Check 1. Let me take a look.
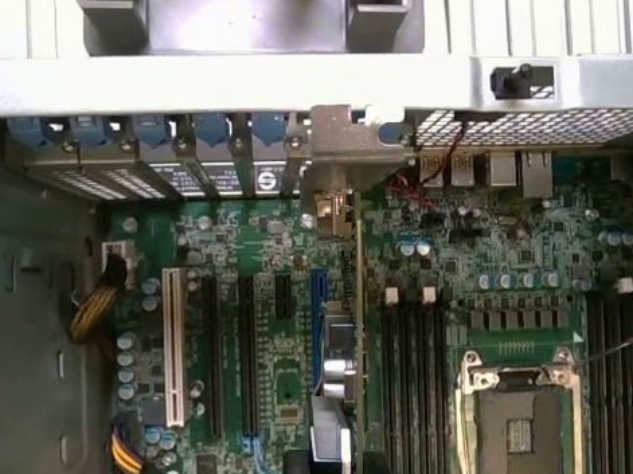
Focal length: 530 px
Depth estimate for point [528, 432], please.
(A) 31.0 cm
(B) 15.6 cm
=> A
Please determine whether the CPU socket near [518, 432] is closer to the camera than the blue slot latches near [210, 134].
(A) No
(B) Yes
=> A
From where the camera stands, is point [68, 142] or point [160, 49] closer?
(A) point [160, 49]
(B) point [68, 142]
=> B
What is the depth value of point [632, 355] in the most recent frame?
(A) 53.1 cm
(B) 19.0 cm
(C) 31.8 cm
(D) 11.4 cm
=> C
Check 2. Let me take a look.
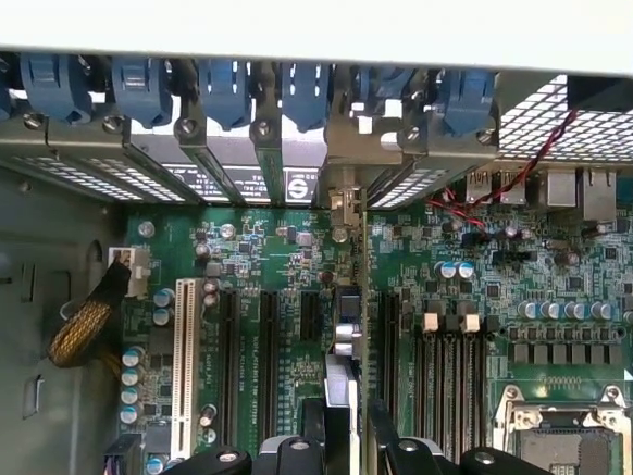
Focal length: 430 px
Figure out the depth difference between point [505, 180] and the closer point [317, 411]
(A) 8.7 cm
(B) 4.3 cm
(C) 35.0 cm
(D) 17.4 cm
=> A
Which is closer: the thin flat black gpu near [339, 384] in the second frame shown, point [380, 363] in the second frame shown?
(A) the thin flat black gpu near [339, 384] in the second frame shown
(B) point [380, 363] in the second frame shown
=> A
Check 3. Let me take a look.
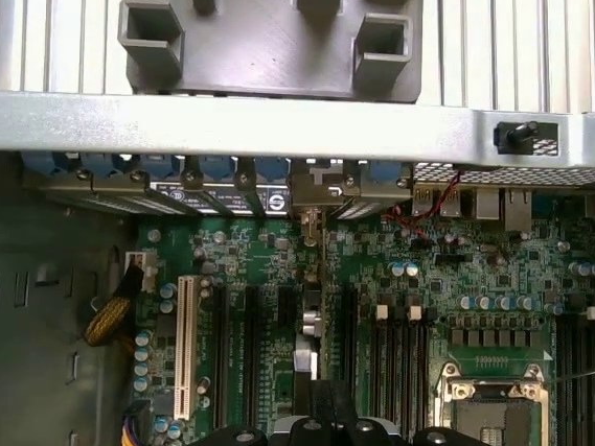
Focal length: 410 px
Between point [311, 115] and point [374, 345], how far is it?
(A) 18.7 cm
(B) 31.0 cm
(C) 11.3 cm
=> A
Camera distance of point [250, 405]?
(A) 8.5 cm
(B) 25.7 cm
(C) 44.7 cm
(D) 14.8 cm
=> B
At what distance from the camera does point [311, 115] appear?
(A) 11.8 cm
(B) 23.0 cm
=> A
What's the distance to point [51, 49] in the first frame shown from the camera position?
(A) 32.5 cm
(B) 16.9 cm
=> A
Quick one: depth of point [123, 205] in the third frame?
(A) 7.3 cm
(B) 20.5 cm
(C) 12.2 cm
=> B
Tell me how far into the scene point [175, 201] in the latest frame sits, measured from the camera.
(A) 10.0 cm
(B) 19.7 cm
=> B
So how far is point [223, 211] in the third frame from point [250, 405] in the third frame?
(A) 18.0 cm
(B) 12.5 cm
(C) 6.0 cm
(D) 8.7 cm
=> B
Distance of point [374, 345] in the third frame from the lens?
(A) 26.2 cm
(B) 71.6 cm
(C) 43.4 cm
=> A
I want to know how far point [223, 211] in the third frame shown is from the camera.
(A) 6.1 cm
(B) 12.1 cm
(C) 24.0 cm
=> C
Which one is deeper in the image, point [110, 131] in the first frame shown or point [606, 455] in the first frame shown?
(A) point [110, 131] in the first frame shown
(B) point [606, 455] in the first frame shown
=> B
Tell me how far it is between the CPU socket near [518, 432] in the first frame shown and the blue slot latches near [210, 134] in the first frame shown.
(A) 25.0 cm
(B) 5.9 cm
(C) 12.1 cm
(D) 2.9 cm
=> A
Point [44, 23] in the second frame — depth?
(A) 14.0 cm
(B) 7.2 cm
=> B
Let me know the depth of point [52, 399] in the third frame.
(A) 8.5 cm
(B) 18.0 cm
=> B
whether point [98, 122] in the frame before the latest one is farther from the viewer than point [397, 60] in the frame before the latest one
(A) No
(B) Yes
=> B
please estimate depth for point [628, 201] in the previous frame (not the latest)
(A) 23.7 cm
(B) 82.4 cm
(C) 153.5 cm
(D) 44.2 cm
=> A
